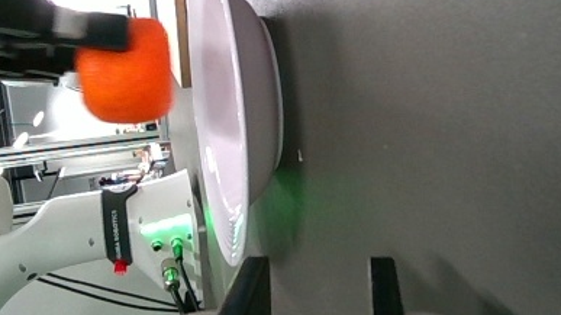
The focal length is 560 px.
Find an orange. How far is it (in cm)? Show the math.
Pixel: (125, 83)
Edge pixels: (78, 76), (170, 67)
Size in the image = √((170 − 78)² + (76 − 67)²) = 92 px
True size ≈ 5.7 cm
Distance = focal length × true size / size in the image = 560 × 5.7 / 92 = 34.7 cm
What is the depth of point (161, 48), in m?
0.367
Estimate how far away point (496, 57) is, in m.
0.137
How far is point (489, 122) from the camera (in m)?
0.142
